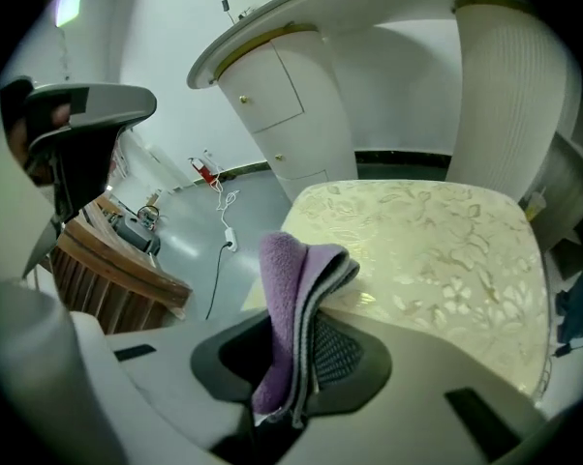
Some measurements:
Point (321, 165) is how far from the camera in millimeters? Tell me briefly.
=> Around 508mm.
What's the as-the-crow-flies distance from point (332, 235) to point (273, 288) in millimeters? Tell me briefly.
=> About 92mm, straight-line.
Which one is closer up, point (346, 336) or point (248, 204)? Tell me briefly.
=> Point (346, 336) sits closer.
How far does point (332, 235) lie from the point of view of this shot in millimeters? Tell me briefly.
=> I'd say 153mm.
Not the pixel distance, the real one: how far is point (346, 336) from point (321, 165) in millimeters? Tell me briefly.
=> About 545mm, straight-line.
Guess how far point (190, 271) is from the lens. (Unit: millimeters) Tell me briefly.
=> Maybe 1004mm.
